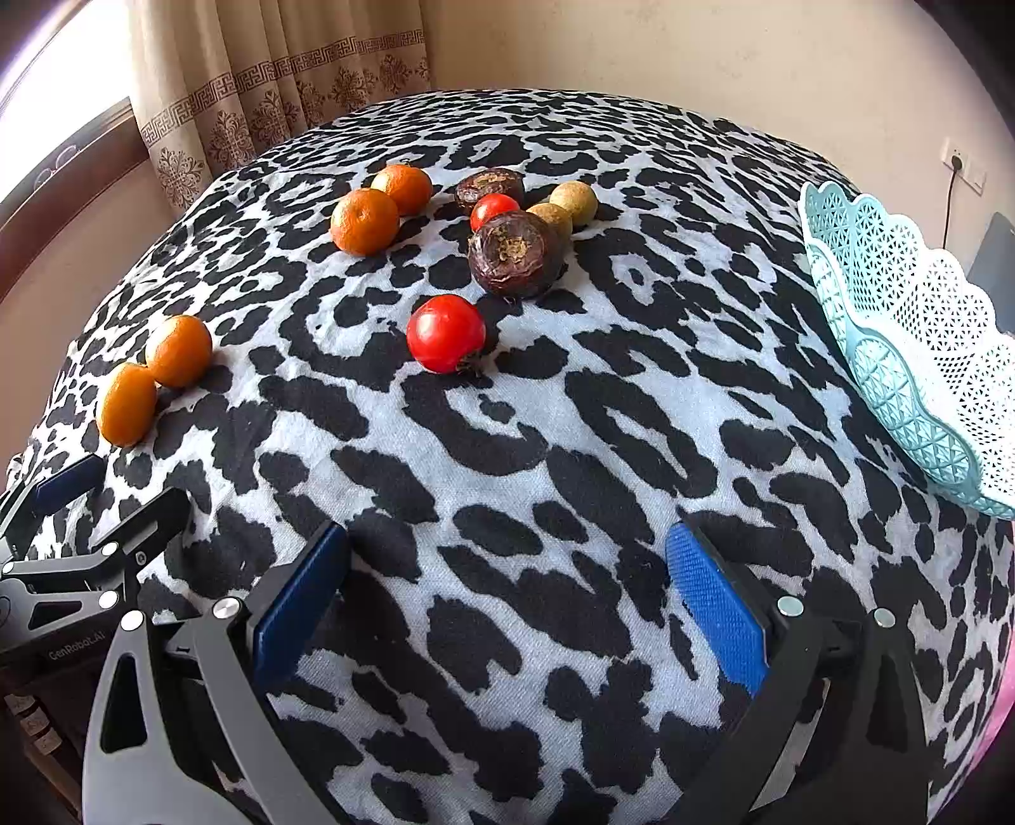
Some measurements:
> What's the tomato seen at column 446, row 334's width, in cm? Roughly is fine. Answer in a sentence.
The tomato seen at column 446, row 334 is approximately 3 cm in width.
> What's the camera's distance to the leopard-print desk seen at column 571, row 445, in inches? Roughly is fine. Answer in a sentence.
The distance between the lens and the leopard-print desk seen at column 571, row 445 is 5 in.
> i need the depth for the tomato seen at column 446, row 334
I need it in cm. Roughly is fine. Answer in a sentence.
From where the picture was taken, the tomato seen at column 446, row 334 is about 13 cm away.
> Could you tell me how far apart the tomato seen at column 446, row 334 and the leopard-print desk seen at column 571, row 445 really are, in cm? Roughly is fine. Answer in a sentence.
From the tomato seen at column 446, row 334 to the leopard-print desk seen at column 571, row 445 it is 6 cm.
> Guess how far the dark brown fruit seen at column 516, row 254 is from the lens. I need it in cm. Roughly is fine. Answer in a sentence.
The dark brown fruit seen at column 516, row 254 lies at roughly 15 cm from the camera.
